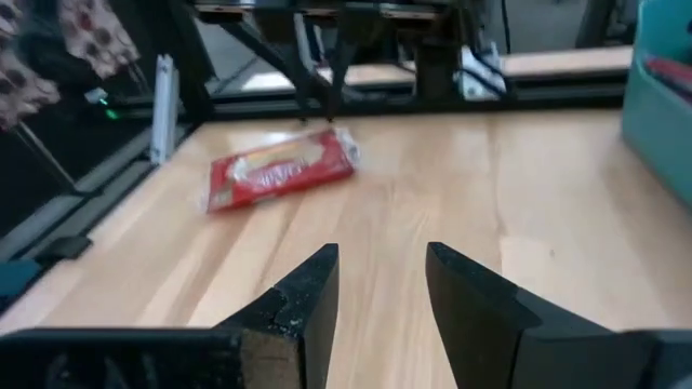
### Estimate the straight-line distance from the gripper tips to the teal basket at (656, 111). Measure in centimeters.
31.9 centimeters.

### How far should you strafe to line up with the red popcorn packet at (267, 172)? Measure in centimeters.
10.0 centimeters left.

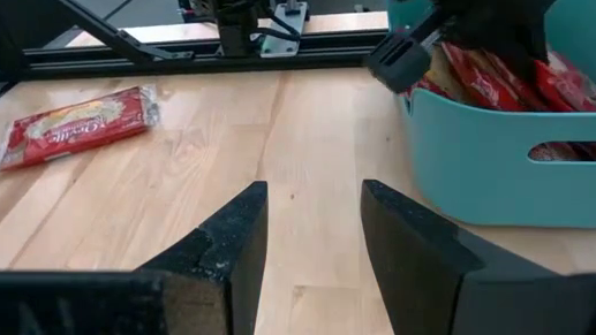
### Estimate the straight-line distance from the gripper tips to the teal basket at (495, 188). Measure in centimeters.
18.6 centimeters.

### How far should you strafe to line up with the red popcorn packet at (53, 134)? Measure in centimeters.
26.7 centimeters left.

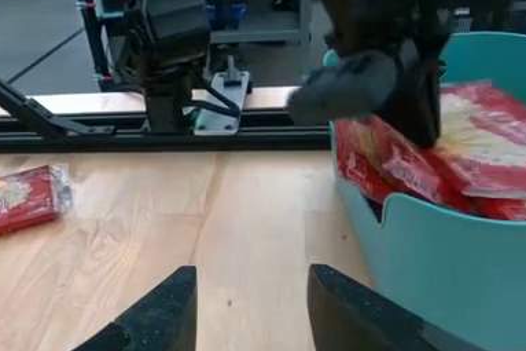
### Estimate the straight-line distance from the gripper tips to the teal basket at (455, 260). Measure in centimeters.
16.4 centimeters.

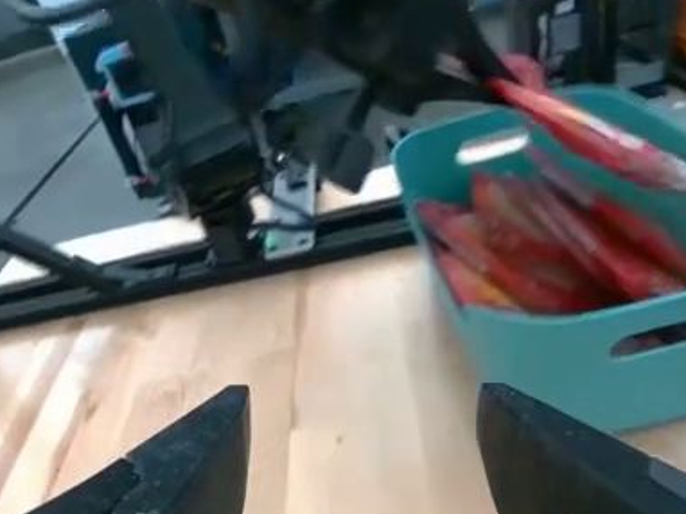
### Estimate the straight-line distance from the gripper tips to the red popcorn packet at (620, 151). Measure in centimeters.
28.8 centimeters.

